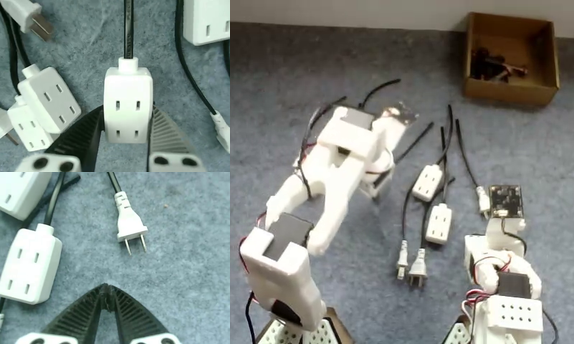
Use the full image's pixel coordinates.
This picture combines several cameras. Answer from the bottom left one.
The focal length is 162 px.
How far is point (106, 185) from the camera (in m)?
0.139
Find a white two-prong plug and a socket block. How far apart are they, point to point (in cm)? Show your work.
White two-prong plug: pixel (130, 225), depth ≈ 12.3 cm
Socket block: pixel (30, 266), depth ≈ 11.0 cm
Gap across the image ≈ 7.5 cm
Depth gap = 12.3 − 11.0 = 1.3 cm
Straight-line distance = √(gap across the image² + depth gap²) = √(7.5² + 1.3²) = 7.6 cm
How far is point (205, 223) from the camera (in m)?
0.137
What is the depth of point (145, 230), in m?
0.121
